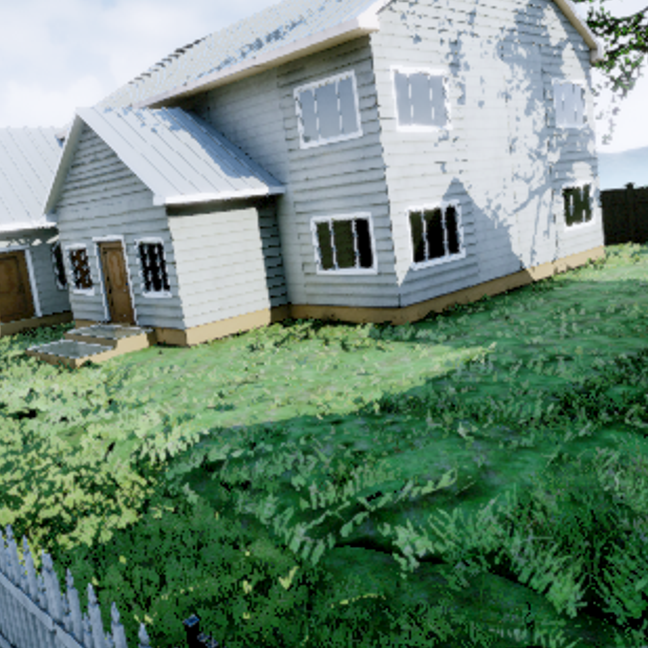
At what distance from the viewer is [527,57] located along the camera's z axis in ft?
57.2

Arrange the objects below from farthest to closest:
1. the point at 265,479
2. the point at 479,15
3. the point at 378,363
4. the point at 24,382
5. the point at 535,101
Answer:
1. the point at 535,101
2. the point at 479,15
3. the point at 24,382
4. the point at 378,363
5. the point at 265,479

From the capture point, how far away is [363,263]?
14968 mm

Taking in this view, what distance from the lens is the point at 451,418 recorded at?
8.37 m

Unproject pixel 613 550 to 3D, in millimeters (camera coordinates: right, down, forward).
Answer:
(2199, 1696, 5122)

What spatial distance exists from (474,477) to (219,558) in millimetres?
2596

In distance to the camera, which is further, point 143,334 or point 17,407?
point 143,334

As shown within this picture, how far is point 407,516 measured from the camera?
6412 millimetres

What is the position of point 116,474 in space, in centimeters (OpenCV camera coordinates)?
(-251, 180, 841)

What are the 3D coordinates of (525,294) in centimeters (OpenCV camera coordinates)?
(504, -79, 1653)

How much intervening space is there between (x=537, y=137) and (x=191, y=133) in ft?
30.6

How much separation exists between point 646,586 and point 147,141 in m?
14.3

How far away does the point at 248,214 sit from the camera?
16213mm

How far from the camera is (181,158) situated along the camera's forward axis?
15.8 m

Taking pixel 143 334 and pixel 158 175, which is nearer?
pixel 158 175

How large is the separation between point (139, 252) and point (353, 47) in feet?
22.6

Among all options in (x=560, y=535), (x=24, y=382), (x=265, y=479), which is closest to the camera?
(x=560, y=535)

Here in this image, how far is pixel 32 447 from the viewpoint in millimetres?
10180

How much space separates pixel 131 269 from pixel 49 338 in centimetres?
424

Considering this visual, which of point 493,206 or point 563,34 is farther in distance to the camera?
point 563,34

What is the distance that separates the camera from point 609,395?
8562mm

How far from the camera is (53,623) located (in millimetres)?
4050

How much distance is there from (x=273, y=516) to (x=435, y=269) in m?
9.24
